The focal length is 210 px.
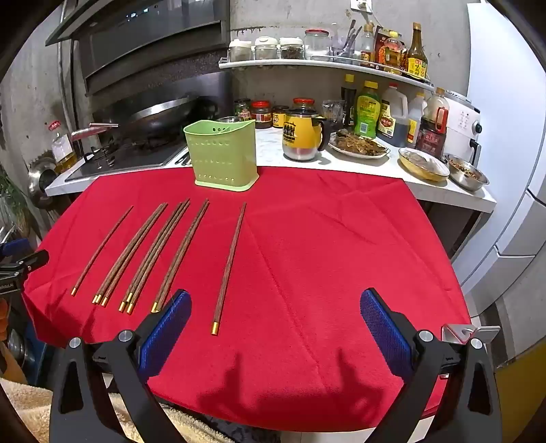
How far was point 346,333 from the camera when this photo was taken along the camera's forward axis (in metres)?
0.216

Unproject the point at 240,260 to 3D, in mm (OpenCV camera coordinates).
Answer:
(-51, 40, 297)

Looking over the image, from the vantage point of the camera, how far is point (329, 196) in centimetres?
40.9

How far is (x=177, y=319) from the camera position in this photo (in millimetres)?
88

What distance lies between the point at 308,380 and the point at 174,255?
259mm

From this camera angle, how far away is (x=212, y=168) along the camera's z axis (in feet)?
1.346

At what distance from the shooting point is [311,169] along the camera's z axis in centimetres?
49.6

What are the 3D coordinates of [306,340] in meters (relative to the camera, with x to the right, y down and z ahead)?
(0.035, 0.121, 0.213)

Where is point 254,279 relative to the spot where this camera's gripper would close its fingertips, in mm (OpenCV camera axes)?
(-29, 26, 146)

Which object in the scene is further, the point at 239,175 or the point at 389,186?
the point at 389,186

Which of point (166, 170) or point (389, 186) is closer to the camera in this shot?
point (389, 186)

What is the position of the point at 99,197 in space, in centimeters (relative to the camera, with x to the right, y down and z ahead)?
(-51.8, -10.3, 45.0)

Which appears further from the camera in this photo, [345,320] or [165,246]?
[165,246]

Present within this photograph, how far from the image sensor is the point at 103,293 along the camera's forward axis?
9.39 inches

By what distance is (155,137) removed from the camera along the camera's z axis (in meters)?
0.648

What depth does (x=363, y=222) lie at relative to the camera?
35.4cm

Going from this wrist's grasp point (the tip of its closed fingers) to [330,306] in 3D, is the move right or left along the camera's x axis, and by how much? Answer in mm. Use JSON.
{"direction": "right", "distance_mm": 67}

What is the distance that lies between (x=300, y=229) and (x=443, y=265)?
0.868 feet

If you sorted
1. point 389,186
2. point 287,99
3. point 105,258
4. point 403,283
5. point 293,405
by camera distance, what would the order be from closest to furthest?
point 293,405 → point 403,283 → point 105,258 → point 389,186 → point 287,99

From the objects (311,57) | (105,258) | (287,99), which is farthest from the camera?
(287,99)

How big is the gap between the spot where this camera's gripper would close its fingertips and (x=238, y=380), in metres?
0.135

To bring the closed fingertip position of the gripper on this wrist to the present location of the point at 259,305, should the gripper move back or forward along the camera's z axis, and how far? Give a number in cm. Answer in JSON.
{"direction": "forward", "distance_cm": 11.7}

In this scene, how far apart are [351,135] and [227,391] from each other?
74.5 centimetres

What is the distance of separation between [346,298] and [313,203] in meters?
0.201

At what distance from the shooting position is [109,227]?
1.162ft

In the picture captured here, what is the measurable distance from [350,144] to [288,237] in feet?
1.387

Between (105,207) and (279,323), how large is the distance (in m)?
0.507
